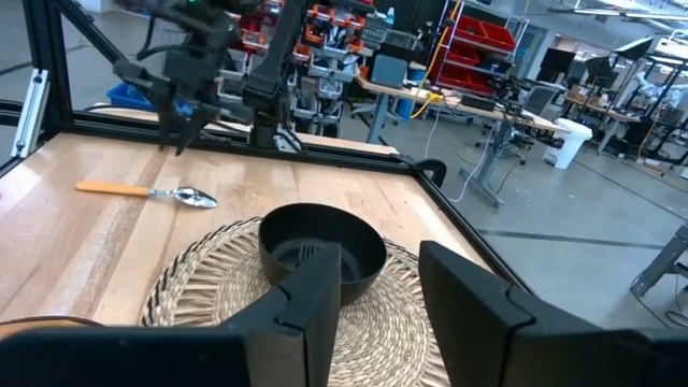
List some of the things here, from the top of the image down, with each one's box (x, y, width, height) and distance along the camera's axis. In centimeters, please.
1. red plastic bin: [455, 16, 32, 27], 469.4 cm
2. red plastic bin: [483, 23, 33, 29], 473.2 cm
3. red plastic bin: [446, 43, 35, 24], 477.1 cm
4. wooden desk: [356, 75, 212, 57], 255.5 cm
5. wooden desk: [0, 134, 486, 191], 39.3 cm
6. spoon with wooden handle: [76, 181, 141, 28], 54.1 cm
7. black bowl: [258, 203, 129, 102], 48.3 cm
8. round woven placemat: [141, 218, 308, 169], 39.0 cm

